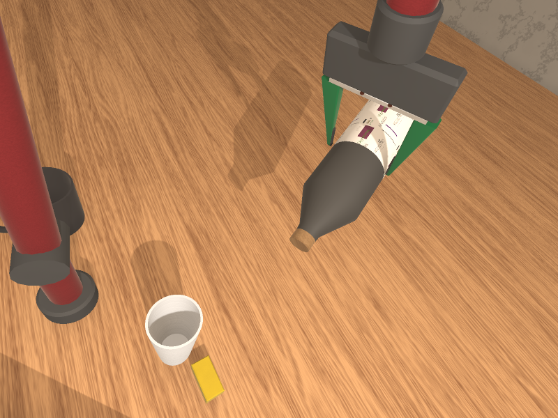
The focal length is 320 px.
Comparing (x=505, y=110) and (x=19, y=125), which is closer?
(x=19, y=125)

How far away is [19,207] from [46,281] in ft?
0.41

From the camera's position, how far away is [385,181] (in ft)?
2.79

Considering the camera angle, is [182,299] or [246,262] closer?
[182,299]

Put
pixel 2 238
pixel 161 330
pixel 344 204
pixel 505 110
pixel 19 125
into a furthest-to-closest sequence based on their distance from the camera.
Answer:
pixel 505 110, pixel 2 238, pixel 161 330, pixel 344 204, pixel 19 125

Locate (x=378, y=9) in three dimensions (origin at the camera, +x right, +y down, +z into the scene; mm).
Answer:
(84, -169, 268)

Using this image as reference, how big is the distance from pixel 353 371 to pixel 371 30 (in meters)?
0.48

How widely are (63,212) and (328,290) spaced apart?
46.9 cm

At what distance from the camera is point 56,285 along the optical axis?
400 millimetres

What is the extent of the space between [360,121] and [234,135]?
0.43 meters

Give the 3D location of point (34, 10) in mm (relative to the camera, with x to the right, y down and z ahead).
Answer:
(-747, -607, 966)

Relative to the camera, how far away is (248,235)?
63.2 centimetres

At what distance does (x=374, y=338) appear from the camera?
557 mm

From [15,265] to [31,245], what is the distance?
0.03 metres

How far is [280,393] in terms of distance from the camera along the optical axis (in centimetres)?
46.7

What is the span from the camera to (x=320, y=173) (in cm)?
42.2

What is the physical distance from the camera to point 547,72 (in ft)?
5.58

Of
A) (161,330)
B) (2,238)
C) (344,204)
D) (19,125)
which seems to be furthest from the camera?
(2,238)

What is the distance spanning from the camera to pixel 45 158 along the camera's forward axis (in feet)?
2.07

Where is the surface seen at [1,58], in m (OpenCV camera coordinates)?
(-0.180, -0.098, 0.205)

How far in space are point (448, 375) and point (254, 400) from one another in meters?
0.34

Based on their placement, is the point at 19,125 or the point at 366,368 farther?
the point at 366,368

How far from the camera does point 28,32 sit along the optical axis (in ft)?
2.91
